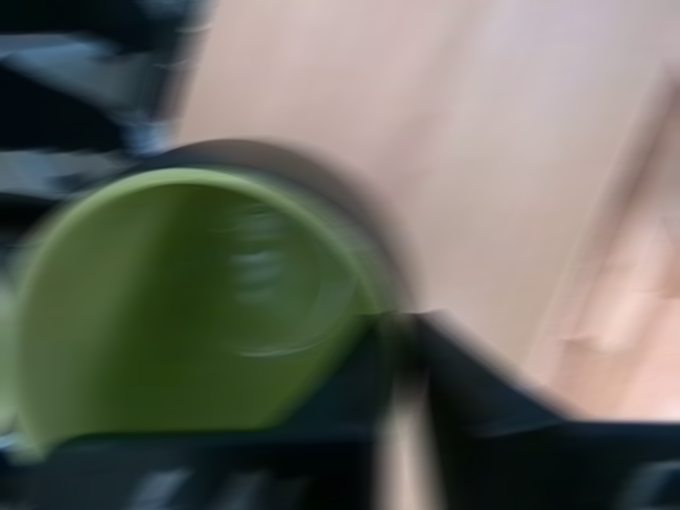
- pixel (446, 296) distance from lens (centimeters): 20.1
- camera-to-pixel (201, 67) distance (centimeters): 22.5
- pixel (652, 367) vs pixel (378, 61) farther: pixel (652, 367)
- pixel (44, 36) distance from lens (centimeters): 118.1
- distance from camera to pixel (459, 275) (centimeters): 19.9
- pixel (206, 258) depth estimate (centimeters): 15.4
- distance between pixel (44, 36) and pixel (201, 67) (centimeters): 125.8
